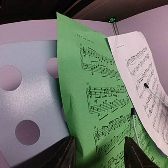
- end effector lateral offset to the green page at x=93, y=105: left by 0.6cm
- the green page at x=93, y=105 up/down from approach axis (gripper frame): up by 2.0cm
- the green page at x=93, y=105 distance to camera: 11.1cm
